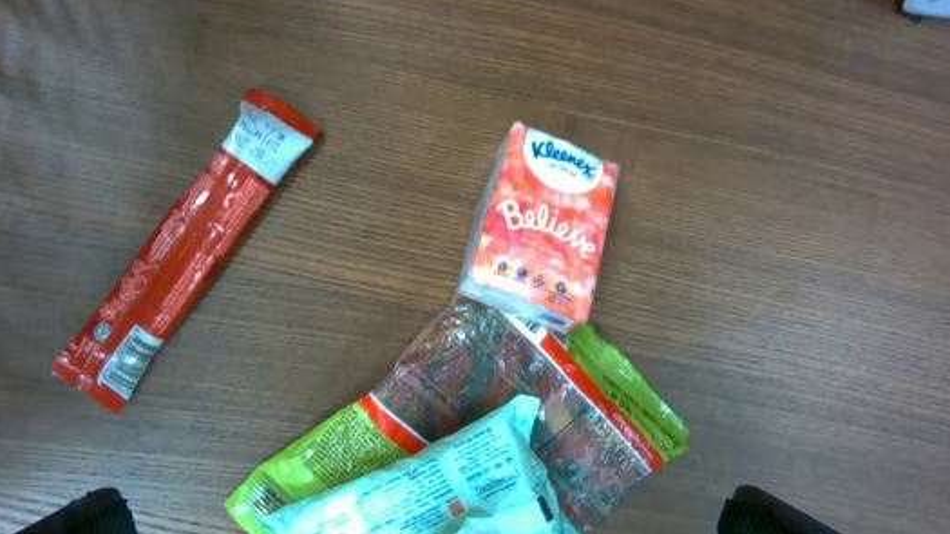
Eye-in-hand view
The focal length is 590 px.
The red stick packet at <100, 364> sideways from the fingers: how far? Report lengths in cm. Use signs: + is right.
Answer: -14.2
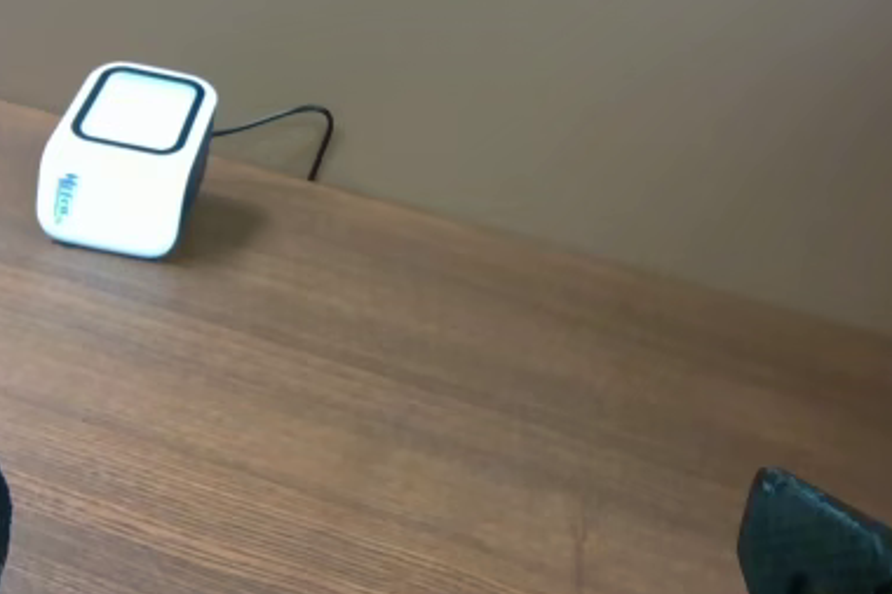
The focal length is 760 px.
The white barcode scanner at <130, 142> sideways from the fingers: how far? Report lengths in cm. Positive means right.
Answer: -15.5
